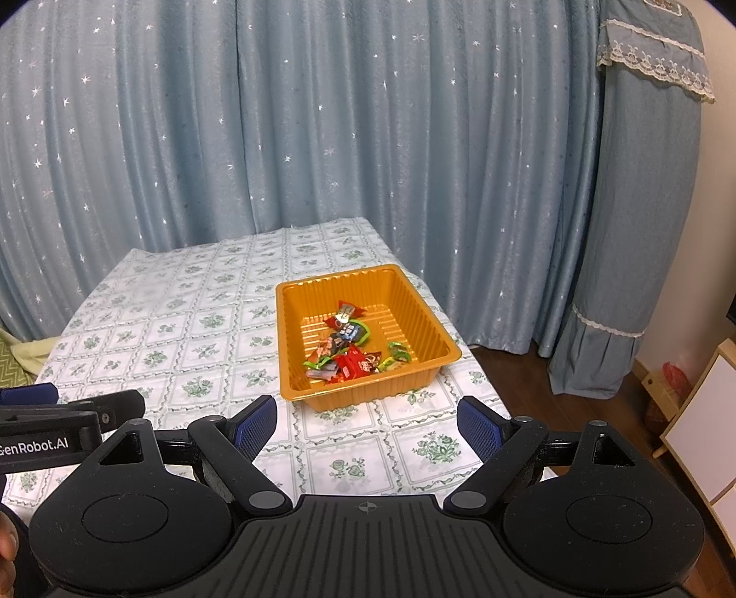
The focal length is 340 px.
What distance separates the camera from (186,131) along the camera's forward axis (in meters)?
0.836

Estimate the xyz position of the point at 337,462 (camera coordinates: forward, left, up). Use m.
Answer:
(0.360, 0.032, -0.160)

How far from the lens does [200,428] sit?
0.083 m

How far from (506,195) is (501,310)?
0.520 metres

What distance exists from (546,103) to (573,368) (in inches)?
41.87

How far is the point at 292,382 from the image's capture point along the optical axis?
39.3 centimetres

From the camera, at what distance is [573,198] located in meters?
1.115

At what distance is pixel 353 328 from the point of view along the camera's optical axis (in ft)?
1.640

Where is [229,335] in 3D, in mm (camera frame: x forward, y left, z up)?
(568, 239, -29)

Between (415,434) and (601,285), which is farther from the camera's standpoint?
(601,285)

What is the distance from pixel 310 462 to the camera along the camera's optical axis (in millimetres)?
360

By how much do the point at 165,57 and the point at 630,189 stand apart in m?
1.493

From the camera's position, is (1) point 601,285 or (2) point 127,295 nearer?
(2) point 127,295

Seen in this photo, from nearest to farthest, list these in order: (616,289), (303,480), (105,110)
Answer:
(303,480) < (105,110) < (616,289)

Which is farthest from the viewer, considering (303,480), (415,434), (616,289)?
(616,289)

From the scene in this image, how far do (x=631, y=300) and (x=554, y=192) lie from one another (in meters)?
0.507

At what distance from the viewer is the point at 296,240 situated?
2.936 feet

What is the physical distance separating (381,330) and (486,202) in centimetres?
86.8

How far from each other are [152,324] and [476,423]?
687 millimetres

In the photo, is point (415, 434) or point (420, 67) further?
point (420, 67)

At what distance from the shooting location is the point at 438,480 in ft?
1.082

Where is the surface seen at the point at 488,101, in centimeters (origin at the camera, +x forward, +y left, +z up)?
(92.9, -40.3, 72.0)

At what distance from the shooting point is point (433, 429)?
38.7 centimetres
